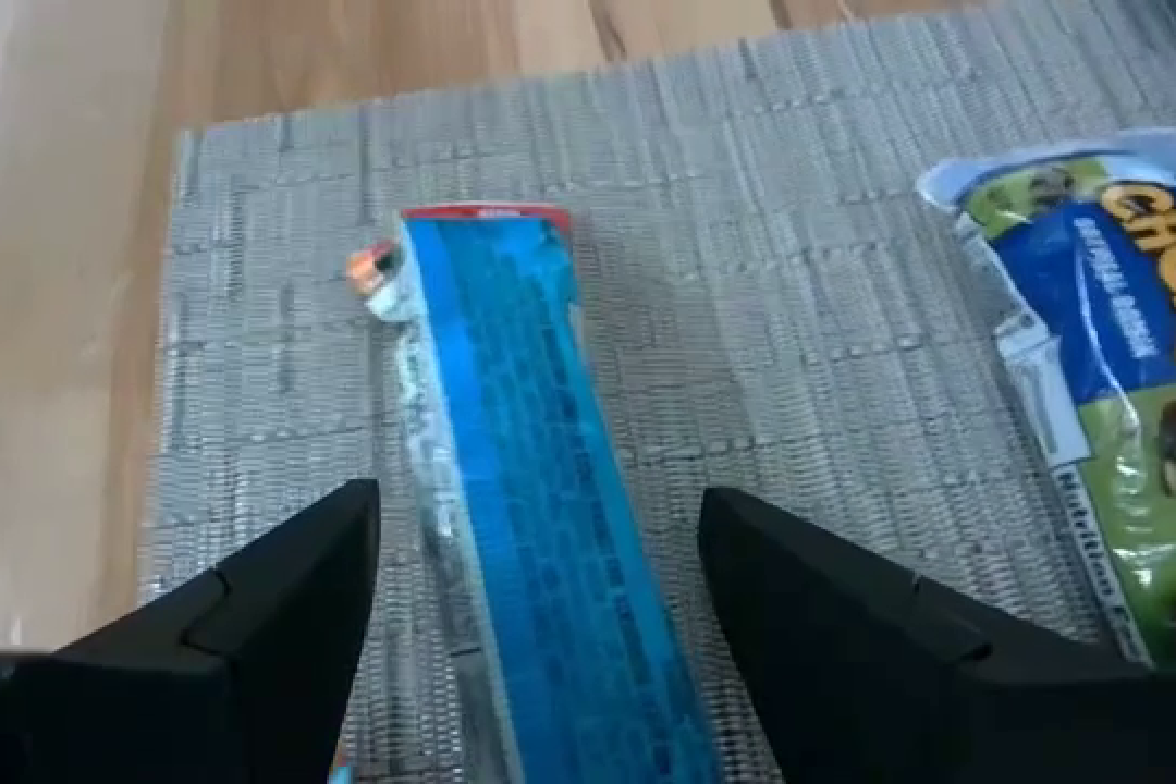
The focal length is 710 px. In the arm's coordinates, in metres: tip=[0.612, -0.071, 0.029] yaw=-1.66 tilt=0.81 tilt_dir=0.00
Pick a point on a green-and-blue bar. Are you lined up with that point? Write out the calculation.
Green-and-blue bar: at (1096, 327)
Spot straight below the gripper: (556, 520)
Error right in the image ≈ 0.080 m
Error up in the image ≈ 0.022 m
Image right, in the arm's axes = (cos(yaw), sin(yaw)) = (cos(-1.66), sin(-1.66)) = (-0.089, -0.996)
Image up, in the arm's axes = (-sin(yaw), cos(yaw)) = (0.996, -0.089)
Move = error right × image right + error up × image up = 0.080 × (-0.089, -0.996) + 0.022 × (0.996, -0.089) = (0.015, -0.082) m
Target = tip + move = (0.612, -0.071) + (0.015, -0.082) = (0.627, -0.153) m
Distance to move = √(0.015² + (-0.082)²) = 0.083 m
Lined up (within 0.02 m)? 0.083 ≥ 0.02, so no
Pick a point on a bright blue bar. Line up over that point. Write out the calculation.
Bright blue bar: at (519, 436)
Spot straight below the gripper: (556, 520)
Error right in the image ≈ -0.005 m
Error up in the image ≈ 0.010 m
Image right, in the arm's axes = (cos(yaw), sin(yaw)) = (cos(-1.66), sin(-1.66)) = (-0.089, -0.996)
Image up, in the arm's axes = (-sin(yaw), cos(yaw)) = (0.996, -0.089)
Move = error right × image right + error up × image up = -0.005 × (-0.089, -0.996) + 0.010 × (0.996, -0.089) = (0.010, 0.004) m
Target = tip + move = (0.612, -0.071) + (0.010, 0.004) = (0.622, -0.067) m
Distance to move = √(0.010² + 0.004²) = 0.011 m
Lined up already (within 0.02 m)? 0.011 < 0.02, so yes
